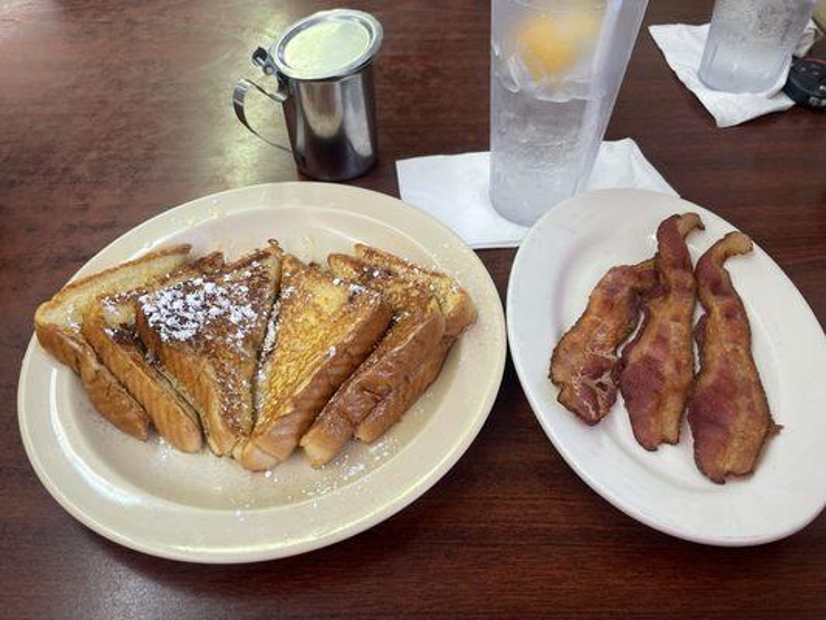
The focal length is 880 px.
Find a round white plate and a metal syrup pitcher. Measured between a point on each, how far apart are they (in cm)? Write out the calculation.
Round white plate: pixel (293, 490), depth: about 46.4 cm
Metal syrup pitcher: pixel (323, 92), depth: about 55.9 cm
Difference in the image plane: about 23.4 cm
Depth difference = 55.9 - 46.4 = 9.5 cm
Distance = sqrt(difference in the image plane^2 + depth difference^2) = sqrt(23.4^2 + 9.5^2) = 25.3 cm
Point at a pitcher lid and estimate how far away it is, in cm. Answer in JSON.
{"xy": [327, 44], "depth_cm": 57.5}
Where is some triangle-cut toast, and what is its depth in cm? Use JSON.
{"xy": [395, 351], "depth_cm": 47.8}
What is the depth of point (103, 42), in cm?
77.8
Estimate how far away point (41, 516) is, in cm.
46.8
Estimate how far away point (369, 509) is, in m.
0.436
